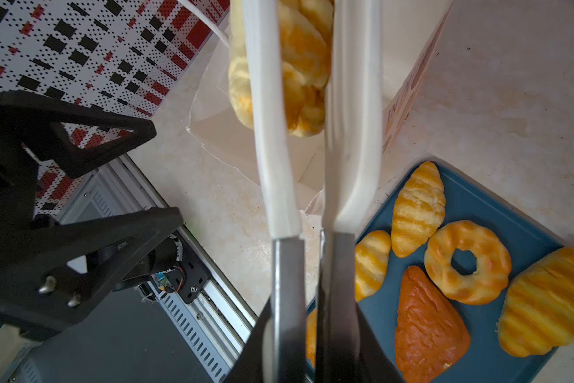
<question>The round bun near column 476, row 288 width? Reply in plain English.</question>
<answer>roughly 10.2 cm</answer>
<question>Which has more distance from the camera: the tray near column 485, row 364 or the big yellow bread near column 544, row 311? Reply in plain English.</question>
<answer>The tray is the farther one.</answer>
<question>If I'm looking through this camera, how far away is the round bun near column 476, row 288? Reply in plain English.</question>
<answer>I'd estimate 30.1 cm.</answer>
